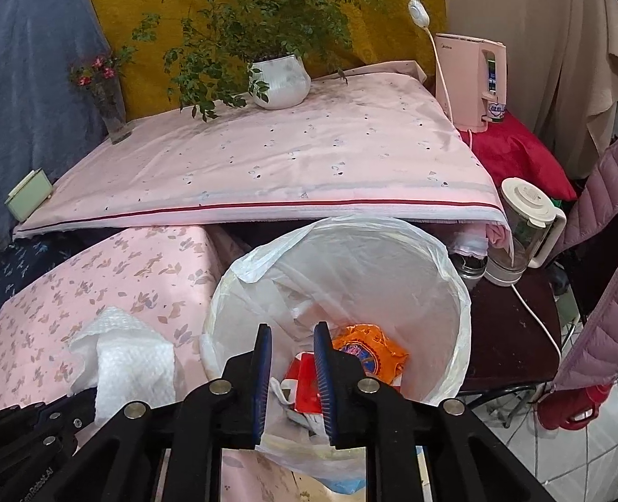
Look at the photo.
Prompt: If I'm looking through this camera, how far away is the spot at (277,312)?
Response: 0.352 m

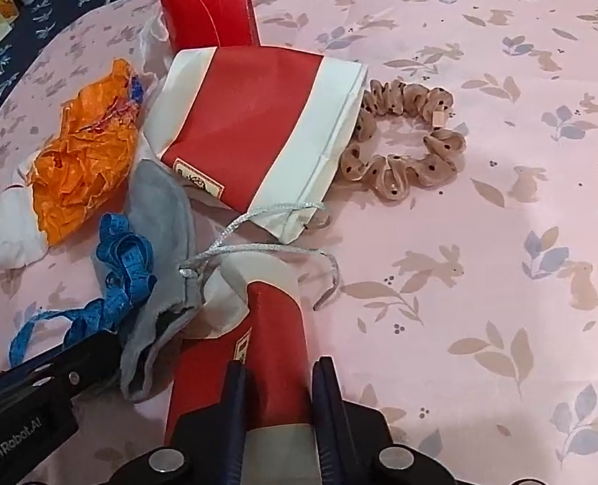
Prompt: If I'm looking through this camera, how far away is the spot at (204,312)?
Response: 0.165 m

